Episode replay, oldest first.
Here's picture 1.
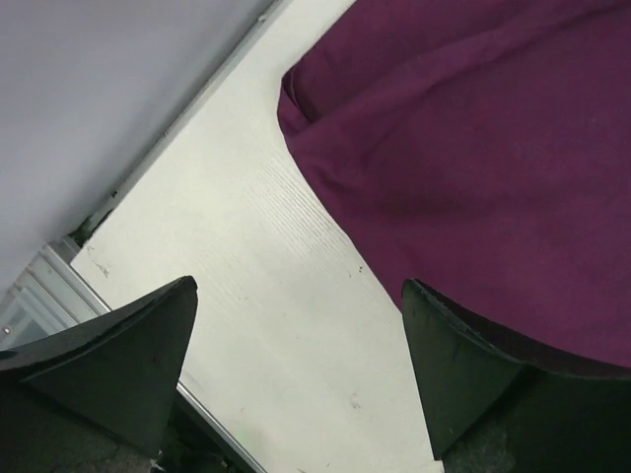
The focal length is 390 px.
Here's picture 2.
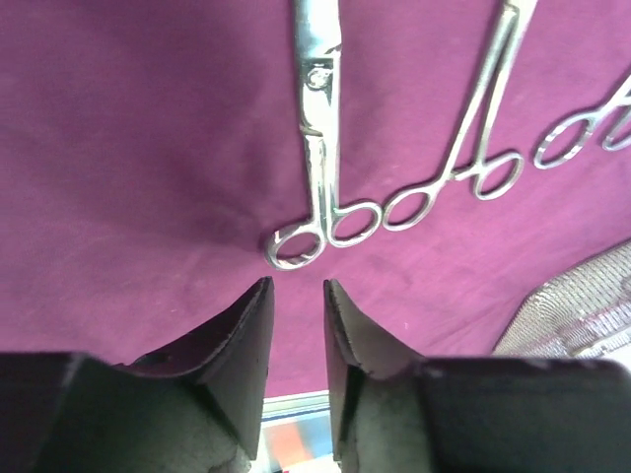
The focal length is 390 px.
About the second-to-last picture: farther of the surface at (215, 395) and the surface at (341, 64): The surface at (215, 395)
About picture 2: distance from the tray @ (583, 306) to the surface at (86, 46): 15.7 inches
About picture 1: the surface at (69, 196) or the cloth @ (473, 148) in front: The cloth @ (473, 148)
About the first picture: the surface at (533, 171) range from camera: 10.7 inches
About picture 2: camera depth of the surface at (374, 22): 3.8 inches
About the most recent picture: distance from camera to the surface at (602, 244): 13.2 inches
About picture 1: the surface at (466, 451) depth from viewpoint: 3.4 inches
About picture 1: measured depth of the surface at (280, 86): 11.6 inches
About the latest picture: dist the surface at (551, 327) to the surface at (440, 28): 13.5 inches
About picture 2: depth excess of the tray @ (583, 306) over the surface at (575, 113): 7.0 inches
